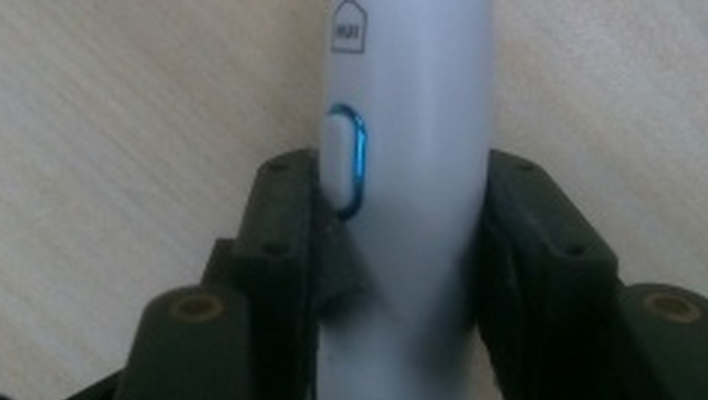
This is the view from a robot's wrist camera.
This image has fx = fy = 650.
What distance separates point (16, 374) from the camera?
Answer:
Depth: 0.129 metres.
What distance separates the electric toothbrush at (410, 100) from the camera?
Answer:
Depth: 0.080 metres.
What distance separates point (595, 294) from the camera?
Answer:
Depth: 0.073 metres.
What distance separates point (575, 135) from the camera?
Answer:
Depth: 0.114 metres.
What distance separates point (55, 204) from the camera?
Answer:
Depth: 0.119 metres.
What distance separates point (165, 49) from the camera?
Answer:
Depth: 0.110 metres.
